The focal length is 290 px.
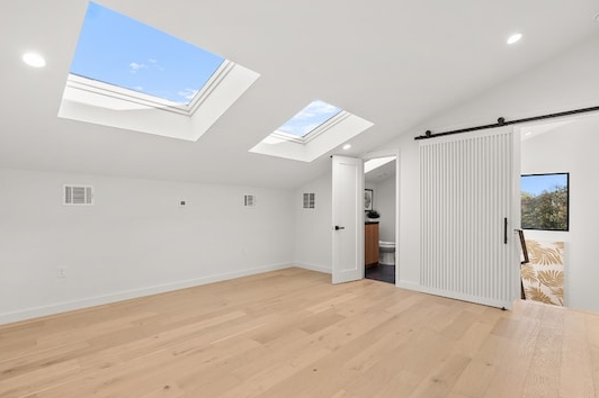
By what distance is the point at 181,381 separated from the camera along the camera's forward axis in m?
1.98

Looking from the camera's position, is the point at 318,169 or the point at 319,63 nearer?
the point at 319,63

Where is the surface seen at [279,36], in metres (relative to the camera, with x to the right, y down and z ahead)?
(-0.16, -1.26, 2.33)

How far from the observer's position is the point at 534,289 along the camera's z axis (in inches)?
205

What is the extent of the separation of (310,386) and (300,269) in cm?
390

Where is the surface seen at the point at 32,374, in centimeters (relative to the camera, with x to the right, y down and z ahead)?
(-198, 131, 204)

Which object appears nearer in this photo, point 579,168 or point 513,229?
point 513,229

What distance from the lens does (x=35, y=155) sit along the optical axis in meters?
2.96

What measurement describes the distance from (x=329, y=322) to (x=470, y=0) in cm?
311

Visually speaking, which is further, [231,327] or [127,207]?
[127,207]

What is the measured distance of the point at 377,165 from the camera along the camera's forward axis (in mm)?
6342

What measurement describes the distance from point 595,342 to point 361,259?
2.91 m

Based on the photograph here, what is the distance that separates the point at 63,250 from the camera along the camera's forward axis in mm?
3331

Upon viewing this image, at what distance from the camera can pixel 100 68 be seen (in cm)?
269

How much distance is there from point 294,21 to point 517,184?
10.6ft

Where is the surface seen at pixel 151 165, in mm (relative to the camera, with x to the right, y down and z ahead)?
(-1923, -422, 3740)

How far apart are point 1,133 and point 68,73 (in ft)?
3.52

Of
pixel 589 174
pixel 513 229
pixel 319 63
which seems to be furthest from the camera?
pixel 589 174

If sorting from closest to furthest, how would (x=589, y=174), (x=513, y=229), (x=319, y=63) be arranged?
(x=319, y=63) < (x=513, y=229) < (x=589, y=174)

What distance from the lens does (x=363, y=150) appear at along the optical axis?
4917 millimetres

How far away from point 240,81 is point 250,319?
98.8 inches

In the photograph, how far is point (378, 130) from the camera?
171 inches

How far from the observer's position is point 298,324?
119 inches
